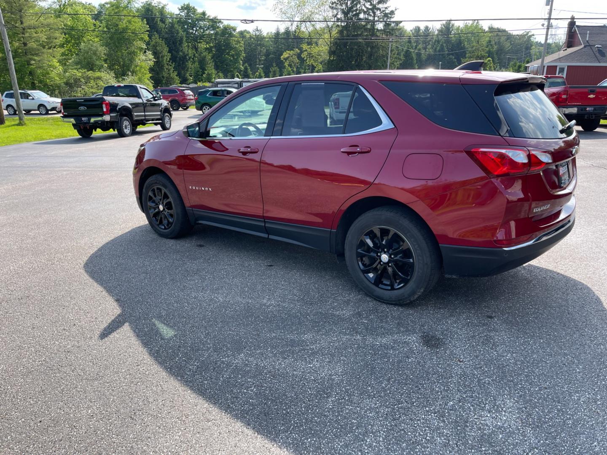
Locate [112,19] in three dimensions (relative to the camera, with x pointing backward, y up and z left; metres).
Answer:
(-50.97, 23.43, 21.48)

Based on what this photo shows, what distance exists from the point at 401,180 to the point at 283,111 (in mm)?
1481

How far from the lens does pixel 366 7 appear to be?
2704 inches

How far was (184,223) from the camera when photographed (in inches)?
212

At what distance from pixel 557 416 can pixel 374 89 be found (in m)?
2.62

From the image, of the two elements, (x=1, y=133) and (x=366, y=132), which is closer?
(x=366, y=132)

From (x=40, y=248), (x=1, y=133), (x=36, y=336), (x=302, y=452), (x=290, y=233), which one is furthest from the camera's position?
(x=1, y=133)

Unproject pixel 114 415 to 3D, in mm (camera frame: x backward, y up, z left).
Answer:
(-2514, -1043, 1050)

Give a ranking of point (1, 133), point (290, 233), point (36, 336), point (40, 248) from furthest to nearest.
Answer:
point (1, 133), point (40, 248), point (290, 233), point (36, 336)

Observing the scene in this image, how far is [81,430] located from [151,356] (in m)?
0.72

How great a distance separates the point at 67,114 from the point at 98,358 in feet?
53.4

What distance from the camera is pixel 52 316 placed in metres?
3.65

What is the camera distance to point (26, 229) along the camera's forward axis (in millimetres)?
6086

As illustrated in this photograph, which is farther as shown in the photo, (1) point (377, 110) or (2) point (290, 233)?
(2) point (290, 233)

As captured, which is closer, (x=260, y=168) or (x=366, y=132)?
(x=366, y=132)

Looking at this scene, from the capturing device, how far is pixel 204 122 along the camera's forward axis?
4895mm

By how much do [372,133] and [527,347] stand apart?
1936mm

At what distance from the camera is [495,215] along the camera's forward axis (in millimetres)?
3139

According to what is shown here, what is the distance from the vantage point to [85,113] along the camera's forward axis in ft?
54.4

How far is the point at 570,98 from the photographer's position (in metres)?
15.6

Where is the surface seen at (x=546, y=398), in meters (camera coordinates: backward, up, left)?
(-2.58, -0.98, -1.38)

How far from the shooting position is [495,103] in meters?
3.24

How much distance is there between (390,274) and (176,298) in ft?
6.06
